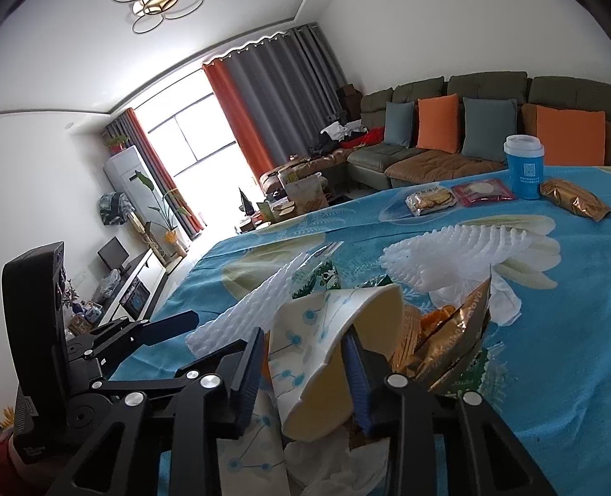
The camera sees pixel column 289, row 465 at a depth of 10 centimeters.
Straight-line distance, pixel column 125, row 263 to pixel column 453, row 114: 349 centimeters.
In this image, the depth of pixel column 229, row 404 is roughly 7 centimeters.
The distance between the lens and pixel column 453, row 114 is 132 centimeters.
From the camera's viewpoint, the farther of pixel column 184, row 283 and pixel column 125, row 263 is pixel column 125, row 263.
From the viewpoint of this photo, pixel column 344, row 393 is 11 centimeters away.
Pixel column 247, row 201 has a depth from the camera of 170 centimeters.
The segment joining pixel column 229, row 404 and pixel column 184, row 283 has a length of 39 centimeters.
